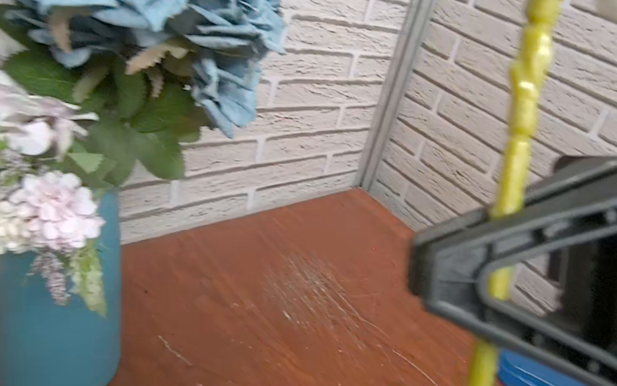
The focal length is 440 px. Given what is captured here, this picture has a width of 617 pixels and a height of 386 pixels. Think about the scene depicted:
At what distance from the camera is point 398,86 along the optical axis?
0.86 meters

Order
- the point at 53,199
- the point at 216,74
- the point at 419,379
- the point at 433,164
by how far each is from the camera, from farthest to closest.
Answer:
1. the point at 433,164
2. the point at 419,379
3. the point at 216,74
4. the point at 53,199

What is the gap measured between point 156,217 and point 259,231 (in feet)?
0.50

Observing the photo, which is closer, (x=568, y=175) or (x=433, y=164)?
(x=568, y=175)

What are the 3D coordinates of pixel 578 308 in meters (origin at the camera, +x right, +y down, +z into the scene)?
(0.081, 0.033, 0.125)

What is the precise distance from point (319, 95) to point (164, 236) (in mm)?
330

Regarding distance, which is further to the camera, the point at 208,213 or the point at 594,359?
the point at 208,213

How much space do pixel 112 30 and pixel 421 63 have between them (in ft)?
2.25

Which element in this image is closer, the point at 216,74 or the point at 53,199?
the point at 53,199

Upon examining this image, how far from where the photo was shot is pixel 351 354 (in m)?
0.56

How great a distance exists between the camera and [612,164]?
0.401 ft

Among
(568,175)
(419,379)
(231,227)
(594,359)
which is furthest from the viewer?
(231,227)

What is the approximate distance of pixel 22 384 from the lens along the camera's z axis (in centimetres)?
40.8

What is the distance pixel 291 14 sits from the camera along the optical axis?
25.84 inches

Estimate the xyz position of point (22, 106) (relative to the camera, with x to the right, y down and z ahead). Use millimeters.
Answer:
(-145, -42, 247)

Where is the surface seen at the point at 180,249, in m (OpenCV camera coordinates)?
(-0.175, 0.075, 0.647)

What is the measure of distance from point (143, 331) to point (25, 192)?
310 millimetres

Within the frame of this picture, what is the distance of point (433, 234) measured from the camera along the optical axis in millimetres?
116

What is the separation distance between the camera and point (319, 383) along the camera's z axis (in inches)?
20.24

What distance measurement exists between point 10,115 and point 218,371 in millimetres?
340

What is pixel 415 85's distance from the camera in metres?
0.85

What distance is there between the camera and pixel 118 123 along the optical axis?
11.75 inches

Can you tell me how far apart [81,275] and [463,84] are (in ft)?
2.23
